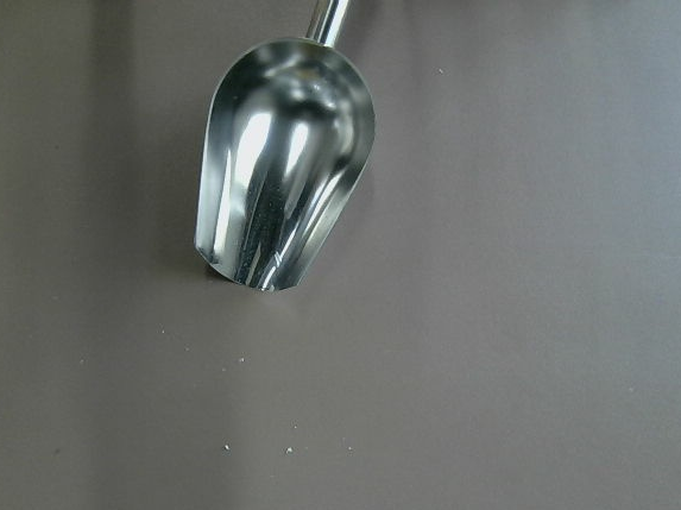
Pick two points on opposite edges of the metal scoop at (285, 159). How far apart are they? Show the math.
True size ≈ 14.6 cm
Endpoints: (267, 290), (303, 38)
Size in pixels = √((303 − 267)² + (290 − 38)²) = 255 px
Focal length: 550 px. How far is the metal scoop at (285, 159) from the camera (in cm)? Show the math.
Depth = focal length × true size / size in pixels = 550 × 14.6 / 255 = 31.5 cm
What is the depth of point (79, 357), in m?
0.347
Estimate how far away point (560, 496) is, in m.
0.347
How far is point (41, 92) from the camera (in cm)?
35.5
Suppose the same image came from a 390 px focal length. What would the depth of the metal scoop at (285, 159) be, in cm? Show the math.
Depth = focal length × true size / size in pixels = 390 × 14.6 / 255 = 22.3 cm
